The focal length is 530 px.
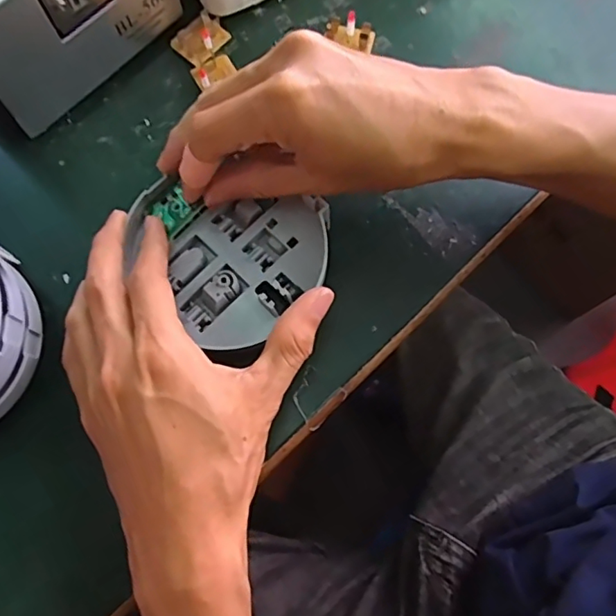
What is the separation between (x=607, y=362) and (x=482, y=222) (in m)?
0.767

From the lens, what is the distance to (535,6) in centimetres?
34.9

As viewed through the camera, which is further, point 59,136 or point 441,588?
point 441,588

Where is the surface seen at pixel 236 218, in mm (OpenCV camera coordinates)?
(-39, -48, 295)

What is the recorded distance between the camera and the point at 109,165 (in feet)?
1.048

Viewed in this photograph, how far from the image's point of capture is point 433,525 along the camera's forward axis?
0.437 m

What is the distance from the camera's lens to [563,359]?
1.140 metres

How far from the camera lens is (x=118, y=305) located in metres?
0.248

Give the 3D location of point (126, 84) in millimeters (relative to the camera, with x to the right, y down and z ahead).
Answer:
(-110, -135, 335)

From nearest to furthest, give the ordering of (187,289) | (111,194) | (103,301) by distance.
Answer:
(103,301), (187,289), (111,194)

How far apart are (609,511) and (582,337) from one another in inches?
30.74

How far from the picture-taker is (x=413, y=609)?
1.368ft

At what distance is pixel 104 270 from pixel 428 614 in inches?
14.08

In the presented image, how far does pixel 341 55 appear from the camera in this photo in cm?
23.3

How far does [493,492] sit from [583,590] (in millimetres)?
125

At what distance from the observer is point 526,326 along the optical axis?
3.801 ft

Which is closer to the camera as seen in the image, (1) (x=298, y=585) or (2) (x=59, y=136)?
(2) (x=59, y=136)

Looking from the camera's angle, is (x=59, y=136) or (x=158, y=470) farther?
(x=59, y=136)

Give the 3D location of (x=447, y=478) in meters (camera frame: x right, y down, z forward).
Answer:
(0.124, 0.151, 0.458)

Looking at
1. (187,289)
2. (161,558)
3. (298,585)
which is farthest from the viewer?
(298,585)

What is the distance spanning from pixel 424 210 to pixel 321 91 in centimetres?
10.6

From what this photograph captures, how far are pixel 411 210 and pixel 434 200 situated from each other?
0.048ft

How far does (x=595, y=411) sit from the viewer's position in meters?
0.477
